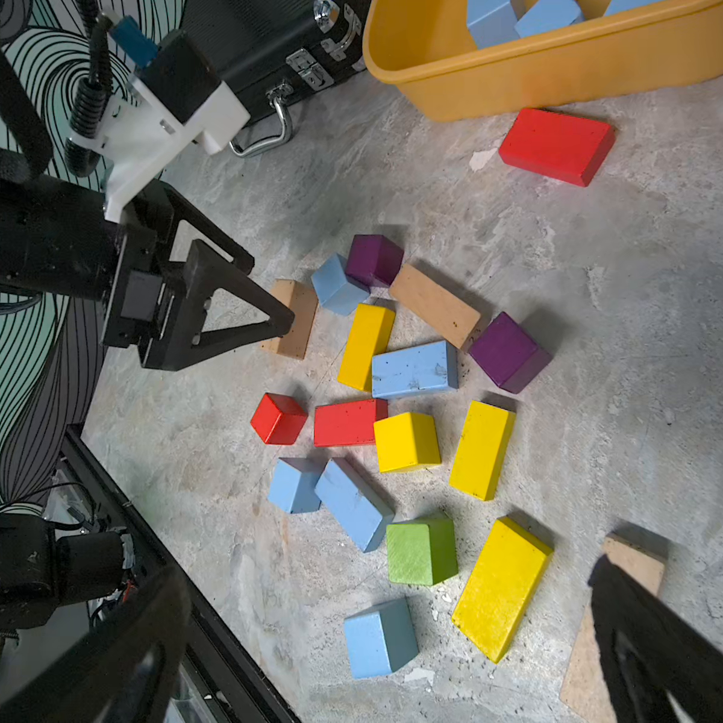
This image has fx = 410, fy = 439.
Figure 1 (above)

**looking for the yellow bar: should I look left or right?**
Right

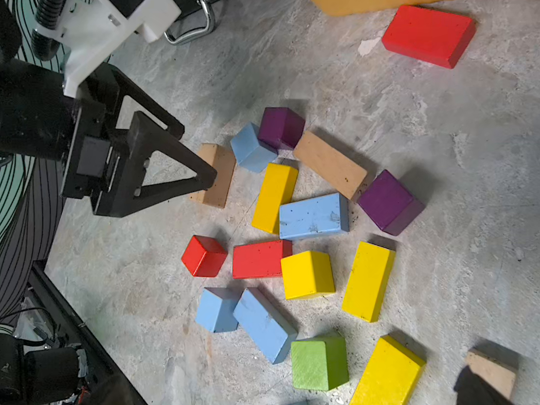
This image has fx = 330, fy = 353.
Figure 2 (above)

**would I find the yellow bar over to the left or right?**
Right

